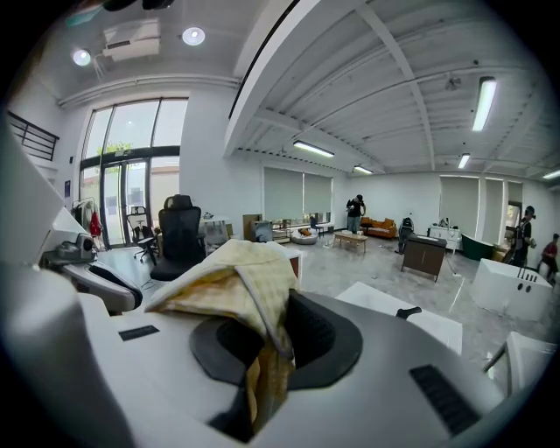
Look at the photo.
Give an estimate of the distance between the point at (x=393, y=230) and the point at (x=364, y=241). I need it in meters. 2.1 m.
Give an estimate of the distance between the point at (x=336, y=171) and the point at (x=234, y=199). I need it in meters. 4.7 m.
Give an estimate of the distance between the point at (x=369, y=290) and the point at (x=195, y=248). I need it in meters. 1.7 m.
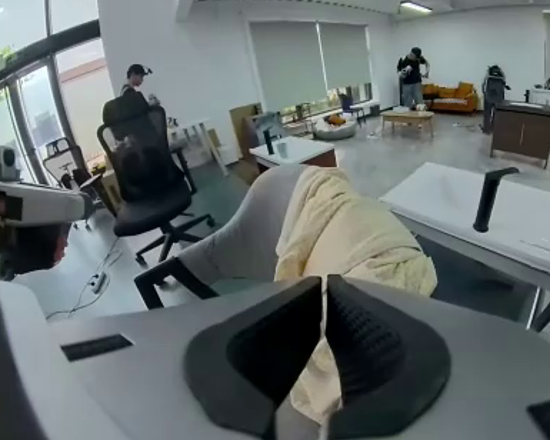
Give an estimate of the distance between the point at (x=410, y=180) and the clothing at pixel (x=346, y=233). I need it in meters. 0.7 m.
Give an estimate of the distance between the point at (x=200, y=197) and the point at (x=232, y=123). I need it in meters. 1.8 m.
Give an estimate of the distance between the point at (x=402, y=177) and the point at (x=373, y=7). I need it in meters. 4.6 m.
